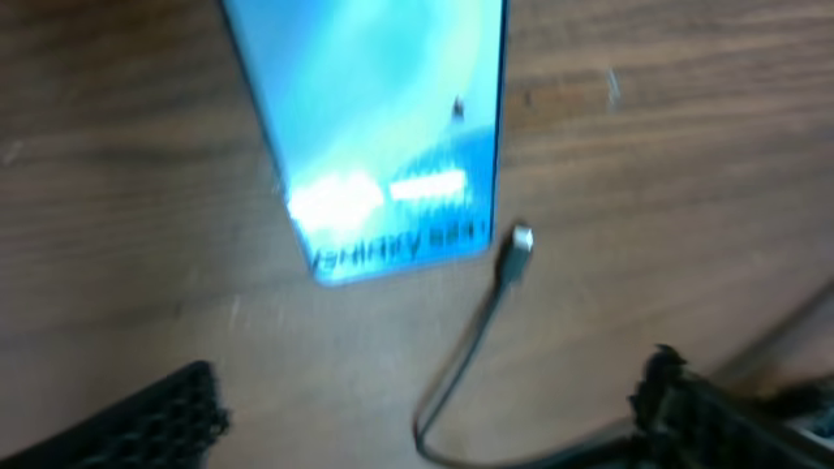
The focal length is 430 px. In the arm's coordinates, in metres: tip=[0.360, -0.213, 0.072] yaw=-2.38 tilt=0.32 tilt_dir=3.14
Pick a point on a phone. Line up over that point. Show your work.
Phone: at (374, 72)
Going straight down, the gripper lands at: (369, 207)
Gap right in the picture ≈ 0.005 m
Gap up in the picture ≈ 0.047 m
Picture right, in the arm's axes = (cos(yaw), sin(yaw)) = (cos(-2.38), sin(-2.38)) = (-0.724, -0.690)
Picture up, in the arm's axes = (-sin(yaw), cos(yaw)) = (0.690, -0.724)
Move = gap right × picture right + gap up × picture up = 0.005 × (-0.724, -0.690) + 0.047 × (0.690, -0.724) = (0.029, -0.037) m
Target = tip + move = (0.360, -0.213) + (0.029, -0.037) = (0.389, -0.250) m
Length of the move = √(0.029² + (-0.037)²) = 0.047 m
Lined up to begin with (within 0.02 m)? 0.047 ≥ 0.02, so no
